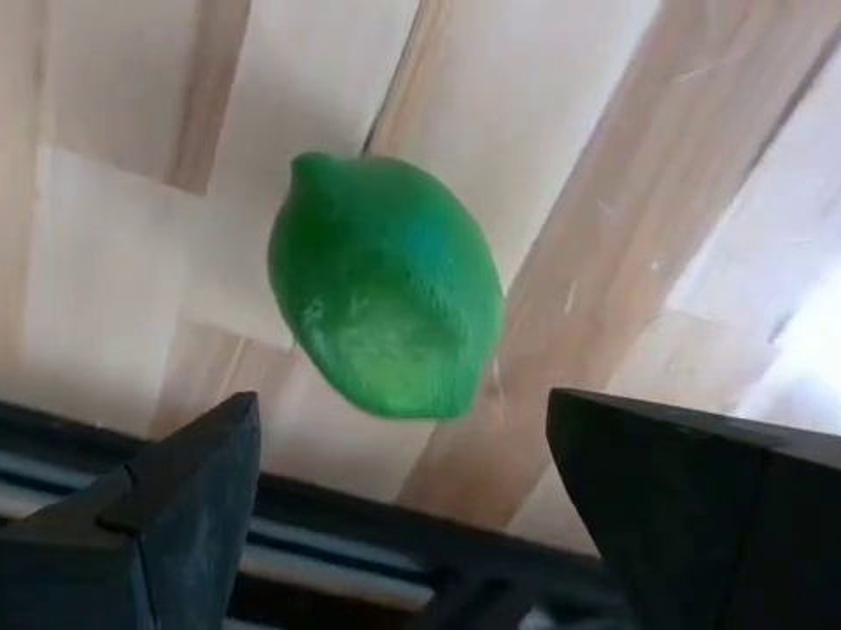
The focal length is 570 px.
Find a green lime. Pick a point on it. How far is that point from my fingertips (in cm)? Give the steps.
Where the fingertips would meet: pixel (409, 413), depth: about 10.9 cm
Green lime: pixel (386, 314), depth: about 11.5 cm
Ahead = object depth - fingertip depth = 11.5 - 10.9 = 0.6 cm
Right of the fingertips: about -0.4 cm
Down from the fingertips: about -1.9 cm
Straight-line distance = sqrt(ahead^2 + right^2 + down^2) = sqrt(0.6^2 + (-0.4)^2 + (-1.9)^2) = 2.0 cm
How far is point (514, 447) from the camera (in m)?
0.197
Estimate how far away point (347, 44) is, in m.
0.136
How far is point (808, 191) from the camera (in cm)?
15.2
